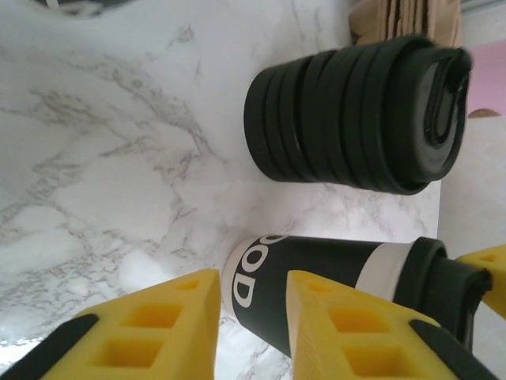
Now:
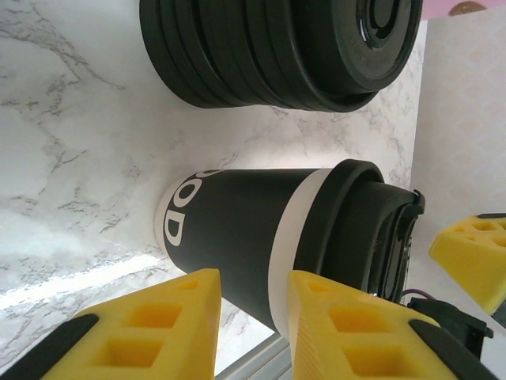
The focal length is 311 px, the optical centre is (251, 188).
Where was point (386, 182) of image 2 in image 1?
hidden
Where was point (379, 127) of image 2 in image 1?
[407, 208]
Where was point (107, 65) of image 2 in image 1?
[219, 144]
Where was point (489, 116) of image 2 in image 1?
out of view
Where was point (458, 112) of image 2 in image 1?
[479, 200]
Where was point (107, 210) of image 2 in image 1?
[201, 259]
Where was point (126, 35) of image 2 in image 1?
[233, 123]
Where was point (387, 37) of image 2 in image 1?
[443, 143]
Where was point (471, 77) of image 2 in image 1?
[489, 170]
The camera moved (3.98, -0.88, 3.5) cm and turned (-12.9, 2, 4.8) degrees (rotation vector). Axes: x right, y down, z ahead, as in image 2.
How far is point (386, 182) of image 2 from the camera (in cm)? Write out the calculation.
Same point in image 1: hidden, so can't triangulate
Depth by eye ≈ 50.2 cm
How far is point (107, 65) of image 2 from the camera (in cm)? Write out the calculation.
Same point in image 1: (219, 144)
Lens distortion: small
With the camera's turn undone = (219, 144) rotated by (12.9, -2, -4.8) degrees = (199, 72)
Parallax in x = 199 - 107 = 92 px
Pixels from centre = 199 - 251 = -52 px
Depth = (focal length · move right - pixels from centre · move ahead) / parallax = (311 · 3.98 - (-52) · 3.5) / 92 = (1237.78 - (-182)) / 92 = 1419.78 / 92 = 15.4 cm
